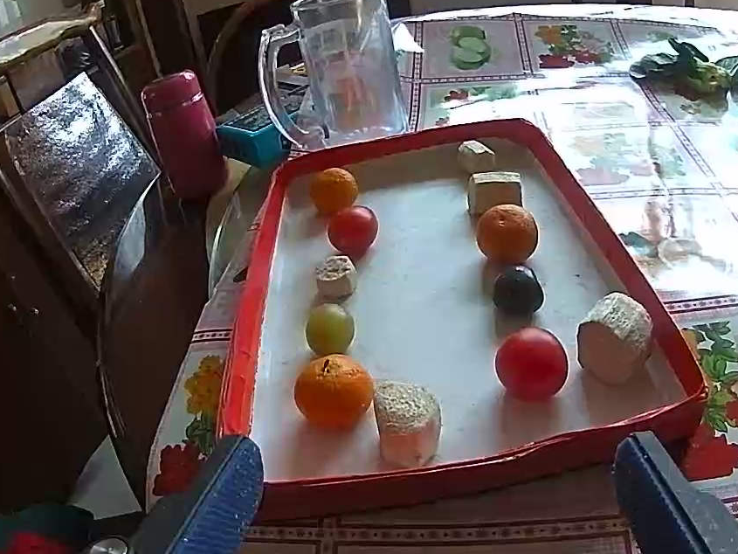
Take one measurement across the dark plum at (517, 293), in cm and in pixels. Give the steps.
Actual size ~ 2.7 cm
Opposite edges: (515, 319), (521, 266)
Size in pixels = sqrt((521 - 515)**2 + (319 - 266)**2) = 53 px
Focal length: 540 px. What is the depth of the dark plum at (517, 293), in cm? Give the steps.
Distance = focal length * actual size / size in pixels = 540 * 2.7 / 53 = 27.5 cm
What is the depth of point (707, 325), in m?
0.259
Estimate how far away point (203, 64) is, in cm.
174.7
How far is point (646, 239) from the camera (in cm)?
32.2
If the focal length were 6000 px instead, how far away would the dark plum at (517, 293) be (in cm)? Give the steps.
Distance = focal length * actual size / size in pixels = 6000 * 2.7 / 53 = 305.7 cm
